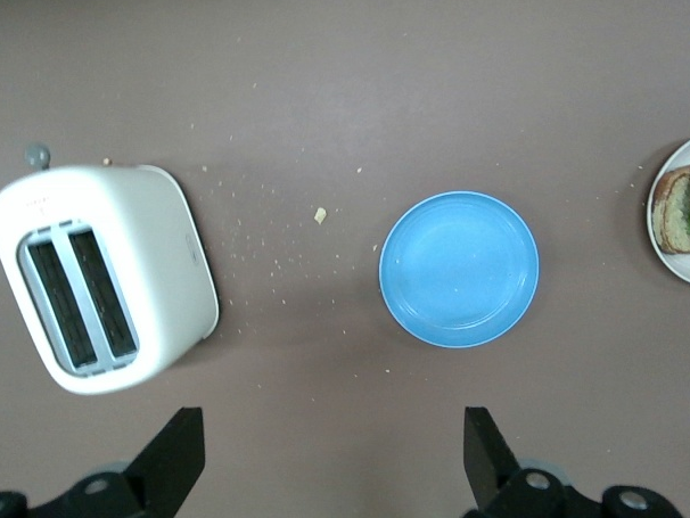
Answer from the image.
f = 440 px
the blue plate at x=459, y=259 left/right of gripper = right
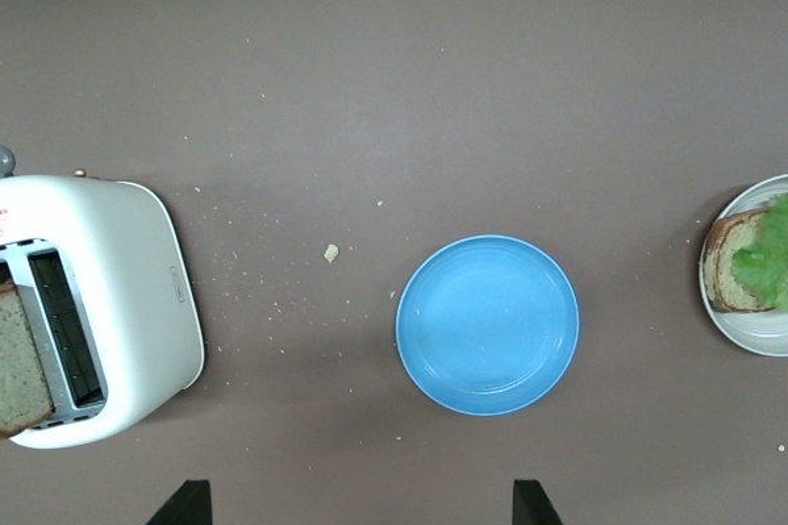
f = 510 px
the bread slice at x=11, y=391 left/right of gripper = left
